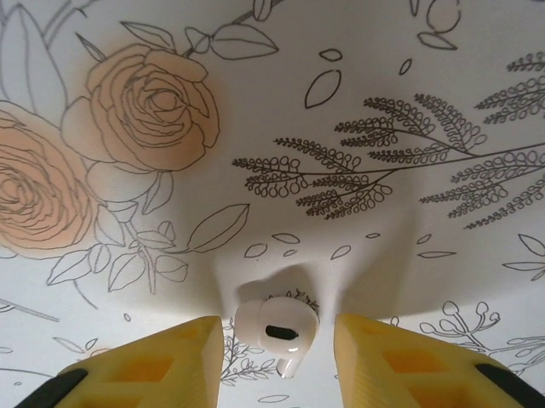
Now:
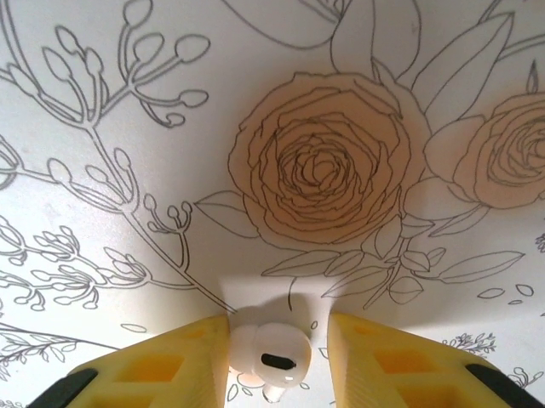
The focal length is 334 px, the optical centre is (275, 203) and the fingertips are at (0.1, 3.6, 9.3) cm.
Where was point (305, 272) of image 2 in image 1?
[77, 274]
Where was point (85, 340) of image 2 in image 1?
out of view
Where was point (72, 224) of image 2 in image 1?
out of view
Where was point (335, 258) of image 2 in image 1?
[88, 256]
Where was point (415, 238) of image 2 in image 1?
[133, 220]
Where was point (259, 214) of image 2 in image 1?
[1, 237]
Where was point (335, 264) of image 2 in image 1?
[92, 261]
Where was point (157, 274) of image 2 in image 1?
out of view
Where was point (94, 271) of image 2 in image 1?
out of view
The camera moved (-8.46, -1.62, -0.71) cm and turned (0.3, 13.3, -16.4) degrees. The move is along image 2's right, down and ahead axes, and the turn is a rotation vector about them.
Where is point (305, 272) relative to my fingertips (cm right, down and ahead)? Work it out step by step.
In image 1: (77, 274)
Lens distortion: small
With the camera's turn undone = (77, 274) rotated by (-0.3, -13.3, 16.4) degrees = (-63, 207)
Shift in x = -63 - 305 = -368 px
Pixels from centre = -63 - 275 = -338 px
Depth = (focal length * move right - pixels from centre * move ahead) / shift = (334 * (-8.46) - (-338) * (-0.71)) / (-368) = (-2825.64 - 239.98) / (-368) = -3065.62 / (-368) = 8.3 cm
Right of the camera = (x - centre x) * depth / focal length = (305 - 275) * 8.3 / 334 = 0.7 cm
Down from the camera = (y - centre y) * depth / focal length = (272 - 203) * 8.3 / 334 = 1.7 cm
From the fingertips = (right, down, depth) - fingertips = (0.7, 1.7, 8.3) - (0.1, 3.6, 9.3) = (0.6, -1.9, -1.0) cm
Between the fingers? no
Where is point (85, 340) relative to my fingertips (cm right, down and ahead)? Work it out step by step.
In image 1: out of view, so can't triangulate
Depth ≈ 9.4 cm
Right of the camera = (x - centre x) * depth / focal length = (85 - 275) * 9.4 / 334 = -5.3 cm
Down from the camera = (y - centre y) * depth / focal length = (340 - 203) * 9.4 / 334 = 3.9 cm
From the fingertips = (right, down, depth) - fingertips = (-5.3, 3.9, 9.4) - (0.1, 3.6, 9.3) = (-5.4, 0.3, 0.1) cm
Between the fingers? no
